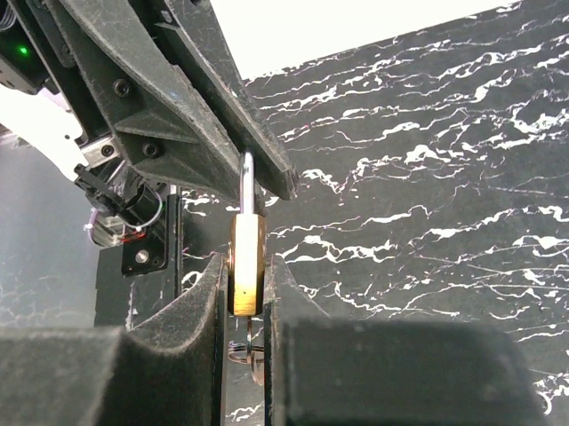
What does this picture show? Two dark robot grippers hold a small brass-coloured padlock between them, above a black surface with white marble-like veins.
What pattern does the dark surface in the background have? White marble-like veins
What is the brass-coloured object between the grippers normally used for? Locking things shut
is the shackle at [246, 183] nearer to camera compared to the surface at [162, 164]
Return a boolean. true
